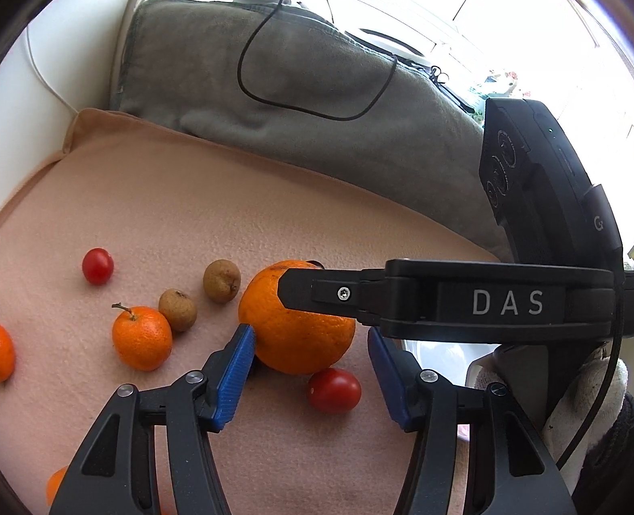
The depth gap between the surface at (256, 227) and the farther surface at (372, 165) is 7 cm.
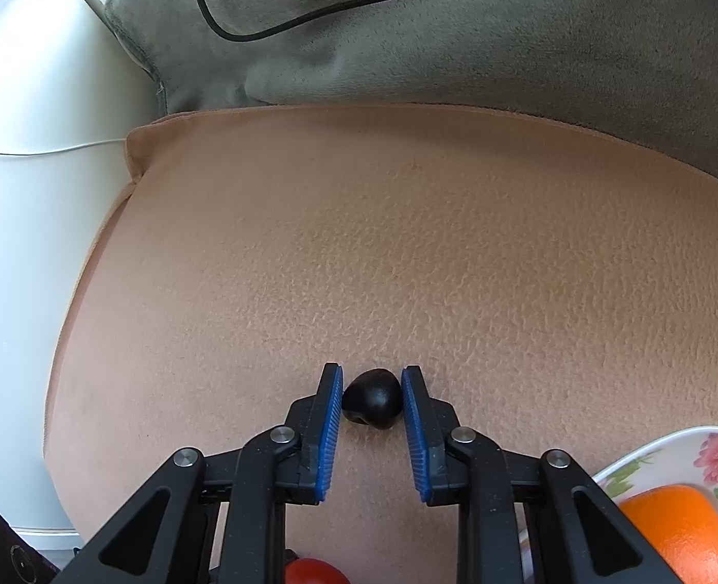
The depth gap between the surface at (303, 410) and the farther surface at (359, 86) is 7 cm.
